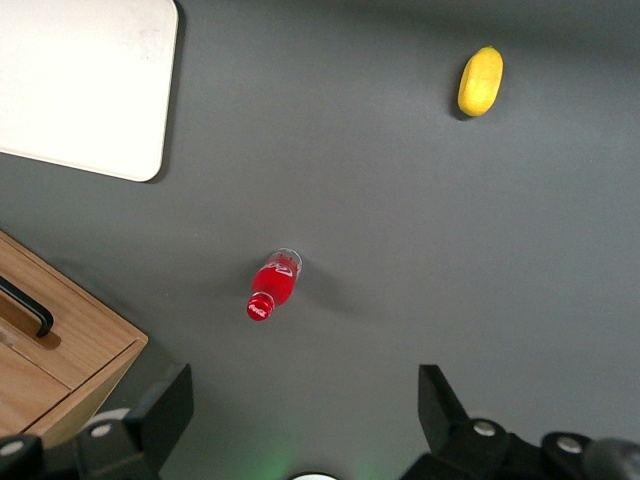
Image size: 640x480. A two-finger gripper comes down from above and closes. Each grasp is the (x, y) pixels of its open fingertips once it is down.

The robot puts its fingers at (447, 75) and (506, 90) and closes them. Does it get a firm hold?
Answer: Yes

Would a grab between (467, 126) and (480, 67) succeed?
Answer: No

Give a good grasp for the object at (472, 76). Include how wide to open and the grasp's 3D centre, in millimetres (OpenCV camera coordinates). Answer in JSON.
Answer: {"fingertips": [[454, 76], [500, 88]], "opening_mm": 66, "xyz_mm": [209, -217, 525]}

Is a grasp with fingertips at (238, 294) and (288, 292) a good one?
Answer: Yes

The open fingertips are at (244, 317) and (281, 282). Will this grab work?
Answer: Yes

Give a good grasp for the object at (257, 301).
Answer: [[244, 291], [283, 309]]

